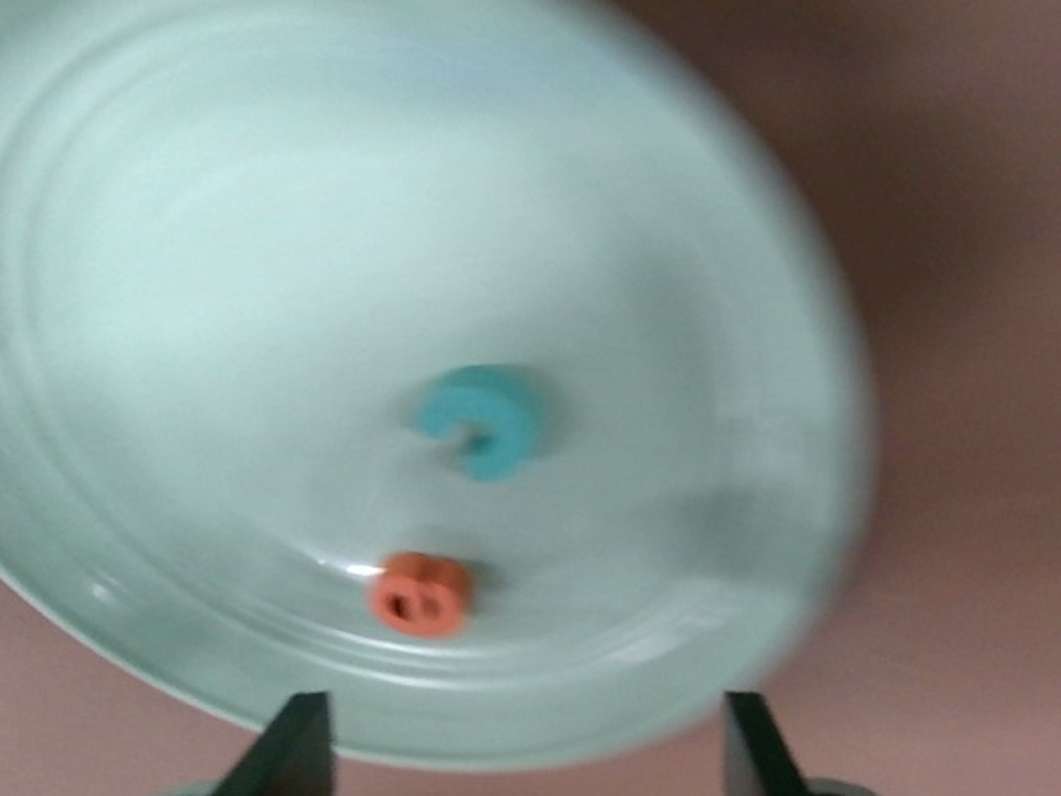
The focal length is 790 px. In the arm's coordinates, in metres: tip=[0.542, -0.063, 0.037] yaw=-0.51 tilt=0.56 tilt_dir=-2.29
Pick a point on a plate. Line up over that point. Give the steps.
Plate: at (263, 182)
Going straight down, the gripper lands at: (554, 587)
Error right in the picture ~ -0.052 m
Error up in the picture ~ 0.099 m
Picture right, in the arm's axes = (cos(yaw), sin(yaw)) = (cos(-0.51), sin(-0.51)) = (0.873, -0.488)
Picture up, in the arm's axes = (-sin(yaw), cos(yaw)) = (0.488, 0.873)
Move = error right * picture right + error up * picture up = -0.052 * (0.873, -0.488) + 0.099 * (0.488, 0.873) = (0.003, 0.112) m
New position = tip + move = (0.542, -0.063) + (0.003, 0.112) = (0.545, 0.049) m
Length of the move = sqrt(0.003**2 + 0.112**2) = 0.112 m
Lined up already (within 0.02 m)? 0.112 >= 0.02, so no
